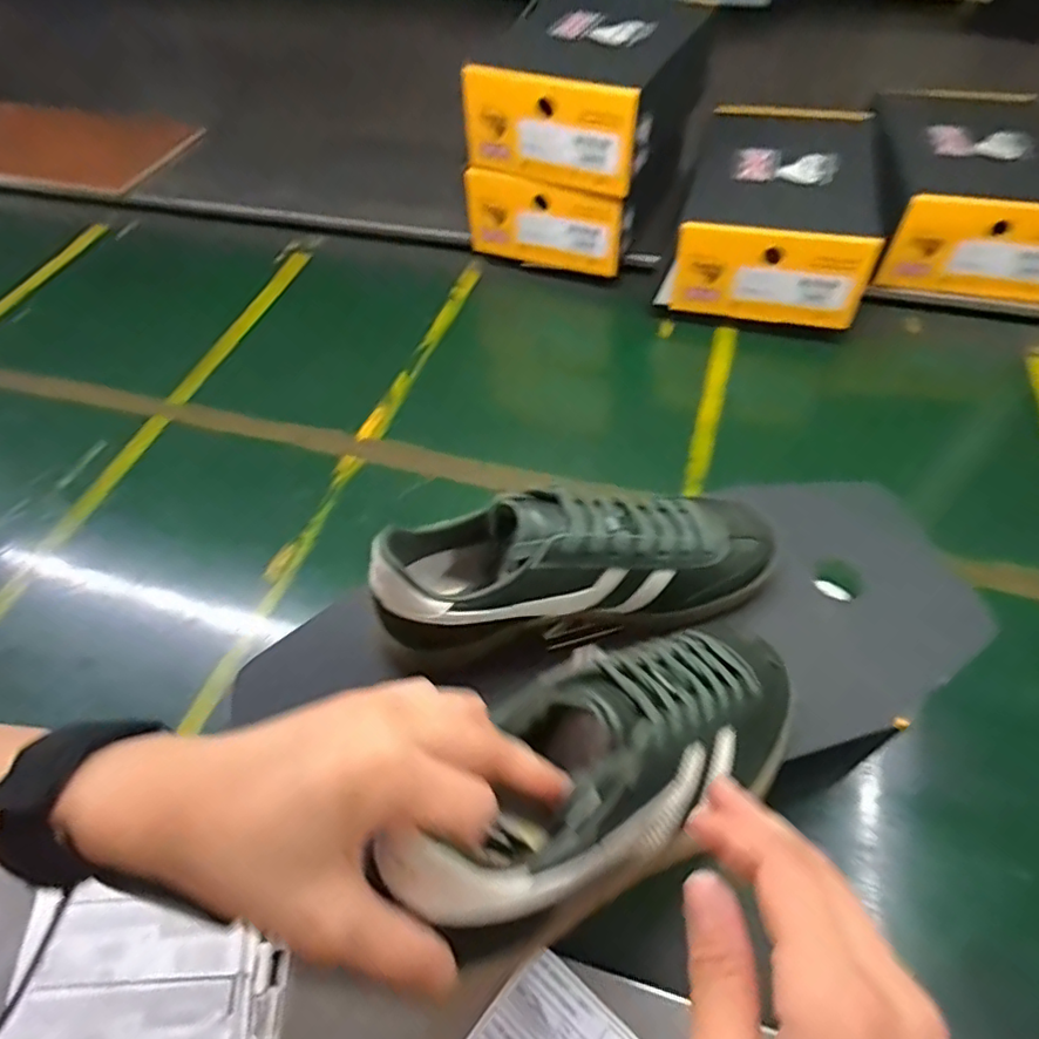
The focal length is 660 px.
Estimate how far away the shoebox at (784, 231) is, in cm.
78.9
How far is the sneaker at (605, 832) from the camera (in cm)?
31.5
